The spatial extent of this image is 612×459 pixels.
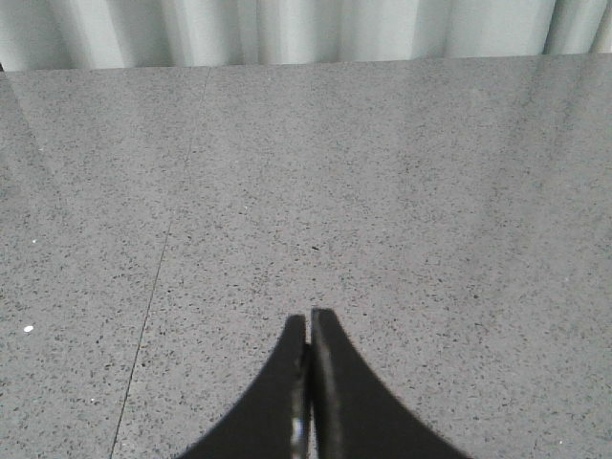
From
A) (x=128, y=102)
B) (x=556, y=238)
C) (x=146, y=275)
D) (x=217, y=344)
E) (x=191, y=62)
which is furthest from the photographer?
(x=191, y=62)

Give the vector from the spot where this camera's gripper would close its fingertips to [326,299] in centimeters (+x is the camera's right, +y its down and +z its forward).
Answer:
(1.4, 2.8, 22.9)

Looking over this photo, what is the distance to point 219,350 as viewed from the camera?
0.315 metres

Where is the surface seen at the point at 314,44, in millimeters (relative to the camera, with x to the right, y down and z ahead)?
(15, -239, 650)

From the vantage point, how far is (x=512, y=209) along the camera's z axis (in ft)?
1.373

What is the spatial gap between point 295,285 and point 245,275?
0.041 m

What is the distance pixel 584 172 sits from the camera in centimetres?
45.9

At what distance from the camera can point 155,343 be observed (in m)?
0.319

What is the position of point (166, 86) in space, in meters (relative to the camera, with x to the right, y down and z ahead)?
(-0.176, -0.170, 0.611)

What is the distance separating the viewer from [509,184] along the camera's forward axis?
44.7 cm

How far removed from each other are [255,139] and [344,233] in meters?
0.174

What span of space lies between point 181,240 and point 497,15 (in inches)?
20.52

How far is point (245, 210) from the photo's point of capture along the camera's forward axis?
1.382 feet

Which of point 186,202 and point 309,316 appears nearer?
point 309,316

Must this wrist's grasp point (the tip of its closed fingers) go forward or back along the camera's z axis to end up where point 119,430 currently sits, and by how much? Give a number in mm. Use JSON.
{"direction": "forward", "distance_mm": 160}

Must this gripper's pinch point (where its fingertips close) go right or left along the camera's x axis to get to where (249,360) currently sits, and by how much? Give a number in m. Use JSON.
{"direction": "left", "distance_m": 0.038}

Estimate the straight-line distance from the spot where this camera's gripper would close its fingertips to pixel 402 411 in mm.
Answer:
46

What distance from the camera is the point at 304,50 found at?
651 mm

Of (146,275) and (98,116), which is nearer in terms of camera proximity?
(146,275)

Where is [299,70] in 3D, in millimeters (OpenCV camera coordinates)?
(-4, -201, 641)

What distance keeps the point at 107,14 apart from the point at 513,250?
21.62 inches

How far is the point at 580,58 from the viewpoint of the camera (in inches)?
25.69

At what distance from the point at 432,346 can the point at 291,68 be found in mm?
451

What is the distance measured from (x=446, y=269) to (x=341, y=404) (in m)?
0.310

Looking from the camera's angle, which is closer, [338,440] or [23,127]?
[338,440]

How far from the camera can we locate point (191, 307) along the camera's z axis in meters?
0.342

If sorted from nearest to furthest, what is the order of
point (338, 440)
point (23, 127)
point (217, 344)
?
point (338, 440)
point (217, 344)
point (23, 127)
